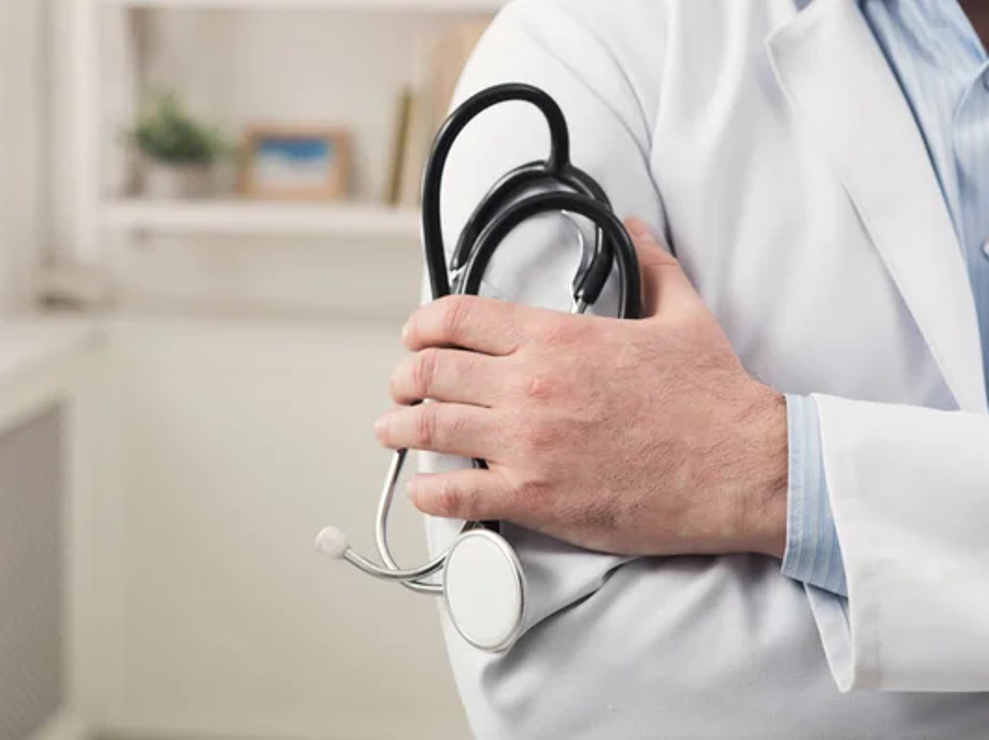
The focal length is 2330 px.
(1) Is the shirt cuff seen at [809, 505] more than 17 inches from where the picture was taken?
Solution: Yep
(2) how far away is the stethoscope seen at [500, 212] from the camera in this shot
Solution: 36.2 inches
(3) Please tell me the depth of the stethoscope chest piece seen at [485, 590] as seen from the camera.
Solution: 34.4 inches
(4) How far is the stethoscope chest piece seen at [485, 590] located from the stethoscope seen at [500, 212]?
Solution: 6.0 inches
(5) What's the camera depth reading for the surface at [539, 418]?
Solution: 35.0 inches
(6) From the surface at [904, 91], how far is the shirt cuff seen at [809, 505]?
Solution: 8.3 inches
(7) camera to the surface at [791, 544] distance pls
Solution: 34.9 inches
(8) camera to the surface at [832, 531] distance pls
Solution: 34.9 inches
